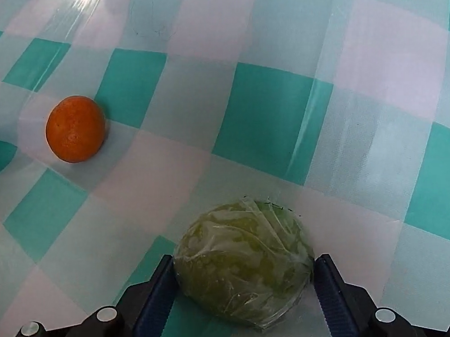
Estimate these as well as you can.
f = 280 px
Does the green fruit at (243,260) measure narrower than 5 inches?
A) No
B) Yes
B
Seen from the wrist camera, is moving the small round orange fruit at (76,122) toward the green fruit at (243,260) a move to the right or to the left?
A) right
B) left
A
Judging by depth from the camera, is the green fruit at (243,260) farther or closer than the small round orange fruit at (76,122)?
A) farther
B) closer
B
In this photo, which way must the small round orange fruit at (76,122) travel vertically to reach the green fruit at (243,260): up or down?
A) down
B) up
A
